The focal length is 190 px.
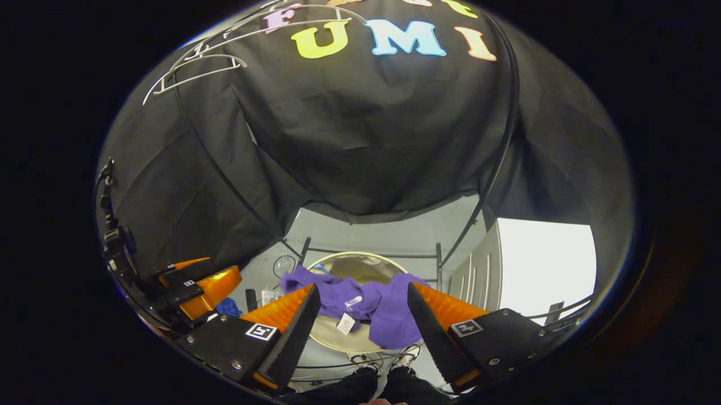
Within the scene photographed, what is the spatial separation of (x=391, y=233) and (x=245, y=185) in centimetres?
110.4

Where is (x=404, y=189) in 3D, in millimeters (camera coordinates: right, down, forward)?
(285, -129, 1172)

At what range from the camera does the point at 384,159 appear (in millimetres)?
977

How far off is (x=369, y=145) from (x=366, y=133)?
0.083 metres

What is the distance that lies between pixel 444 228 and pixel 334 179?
0.927 meters

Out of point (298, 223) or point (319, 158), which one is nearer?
point (319, 158)

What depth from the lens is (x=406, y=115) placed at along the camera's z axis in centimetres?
74.5

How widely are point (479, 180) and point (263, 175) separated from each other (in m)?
1.484

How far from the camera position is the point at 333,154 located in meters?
0.970

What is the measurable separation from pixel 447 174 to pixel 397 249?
2.274ft

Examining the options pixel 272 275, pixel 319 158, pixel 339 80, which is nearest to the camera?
pixel 339 80

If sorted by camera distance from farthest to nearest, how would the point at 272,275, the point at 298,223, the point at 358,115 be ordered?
the point at 298,223 → the point at 272,275 → the point at 358,115

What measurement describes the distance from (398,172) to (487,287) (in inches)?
33.16

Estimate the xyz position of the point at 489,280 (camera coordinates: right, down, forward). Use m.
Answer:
(0.385, 0.253, 0.402)

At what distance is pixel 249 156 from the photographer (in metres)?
0.899

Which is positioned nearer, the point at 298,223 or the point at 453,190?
the point at 453,190

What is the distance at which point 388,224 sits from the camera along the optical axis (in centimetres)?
142.2

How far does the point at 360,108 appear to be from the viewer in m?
0.737

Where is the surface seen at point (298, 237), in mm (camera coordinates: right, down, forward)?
(-553, 304, 1484)

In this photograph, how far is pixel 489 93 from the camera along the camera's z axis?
22.84 inches

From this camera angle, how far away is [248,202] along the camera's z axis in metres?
0.995

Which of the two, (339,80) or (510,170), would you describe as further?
(510,170)

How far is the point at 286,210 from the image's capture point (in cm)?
132.9
